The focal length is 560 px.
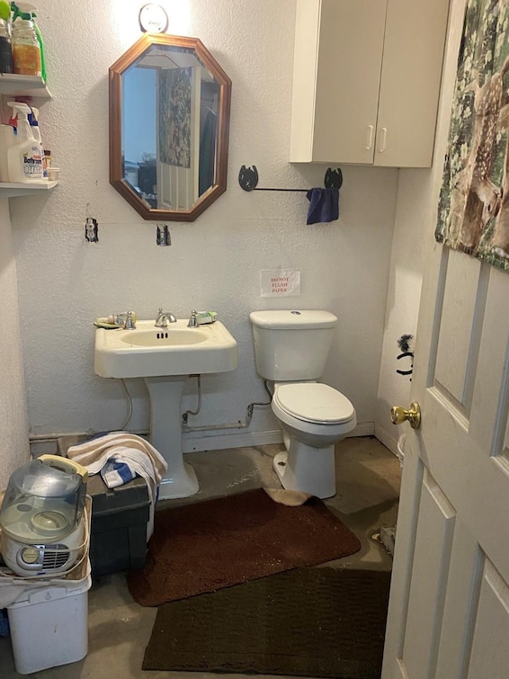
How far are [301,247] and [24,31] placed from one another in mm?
1477

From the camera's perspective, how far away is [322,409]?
8.01ft

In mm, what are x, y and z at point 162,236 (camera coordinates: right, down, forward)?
(-424, -471, 2585)

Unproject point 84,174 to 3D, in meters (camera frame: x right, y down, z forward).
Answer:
(-0.73, -0.71, 2.42)

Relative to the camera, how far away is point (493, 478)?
0.97 metres

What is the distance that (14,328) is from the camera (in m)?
2.35

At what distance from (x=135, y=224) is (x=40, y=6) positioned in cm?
90

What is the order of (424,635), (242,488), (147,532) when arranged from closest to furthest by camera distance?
(424,635), (147,532), (242,488)

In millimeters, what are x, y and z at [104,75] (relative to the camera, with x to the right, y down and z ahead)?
(-620, -1091, 2336)

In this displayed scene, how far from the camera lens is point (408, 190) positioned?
2.73m

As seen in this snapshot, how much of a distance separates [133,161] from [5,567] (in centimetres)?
167

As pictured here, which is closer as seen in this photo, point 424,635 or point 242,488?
point 424,635

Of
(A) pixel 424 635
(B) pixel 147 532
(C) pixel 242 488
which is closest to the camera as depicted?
(A) pixel 424 635

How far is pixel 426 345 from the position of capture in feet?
4.17

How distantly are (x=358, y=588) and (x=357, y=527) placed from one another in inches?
14.7

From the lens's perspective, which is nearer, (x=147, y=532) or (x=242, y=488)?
(x=147, y=532)

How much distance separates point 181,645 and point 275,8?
252 cm

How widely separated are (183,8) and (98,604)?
2.35 m

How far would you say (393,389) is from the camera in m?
2.96

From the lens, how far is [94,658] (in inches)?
67.5

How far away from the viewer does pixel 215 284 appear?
2719mm

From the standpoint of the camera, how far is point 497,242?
941mm

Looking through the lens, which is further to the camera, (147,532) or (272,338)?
(272,338)
